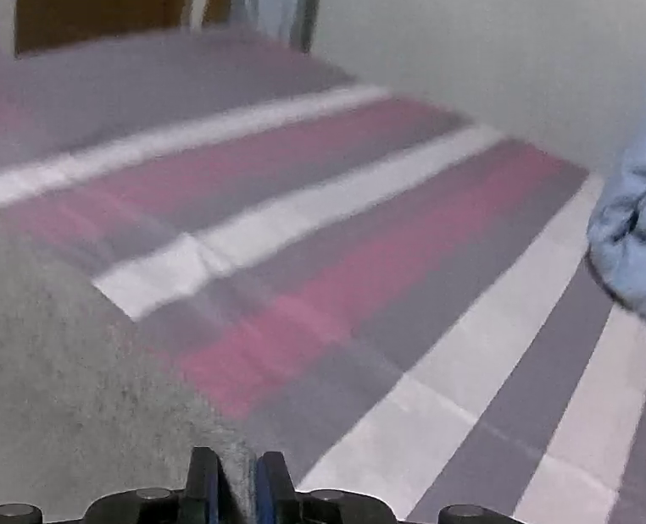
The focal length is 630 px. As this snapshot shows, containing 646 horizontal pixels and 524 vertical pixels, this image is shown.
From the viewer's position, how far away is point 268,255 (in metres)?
0.48

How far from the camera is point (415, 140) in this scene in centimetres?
82.4

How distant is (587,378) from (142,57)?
30.88 inches

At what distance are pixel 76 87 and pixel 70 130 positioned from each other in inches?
6.23

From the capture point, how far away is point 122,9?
6.030ft

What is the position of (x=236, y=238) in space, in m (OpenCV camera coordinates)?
(-0.067, -0.019, 0.496)

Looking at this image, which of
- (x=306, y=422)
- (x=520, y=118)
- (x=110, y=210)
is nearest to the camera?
(x=306, y=422)

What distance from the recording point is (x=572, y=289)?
549 millimetres

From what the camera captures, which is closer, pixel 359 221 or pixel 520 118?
pixel 359 221

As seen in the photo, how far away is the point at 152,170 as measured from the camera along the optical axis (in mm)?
575

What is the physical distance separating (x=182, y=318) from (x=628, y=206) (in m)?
0.40

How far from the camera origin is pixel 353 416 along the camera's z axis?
350mm

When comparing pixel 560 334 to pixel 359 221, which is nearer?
pixel 560 334

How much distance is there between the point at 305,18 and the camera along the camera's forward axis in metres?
1.60

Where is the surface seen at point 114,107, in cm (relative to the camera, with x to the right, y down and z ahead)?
(-24.0, -18.7, 70.3)

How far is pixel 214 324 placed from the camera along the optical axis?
1.295 ft

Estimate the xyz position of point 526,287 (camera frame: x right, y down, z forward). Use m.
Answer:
(0.176, 0.019, 0.529)

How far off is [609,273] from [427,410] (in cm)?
27.5

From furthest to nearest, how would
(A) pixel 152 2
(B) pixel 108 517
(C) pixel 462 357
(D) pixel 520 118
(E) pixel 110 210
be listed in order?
(A) pixel 152 2 → (D) pixel 520 118 → (E) pixel 110 210 → (C) pixel 462 357 → (B) pixel 108 517

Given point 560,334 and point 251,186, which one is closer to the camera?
point 560,334

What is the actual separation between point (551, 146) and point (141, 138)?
107.2 centimetres

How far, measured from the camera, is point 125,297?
0.40 m

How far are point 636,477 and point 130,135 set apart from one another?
1.861 feet
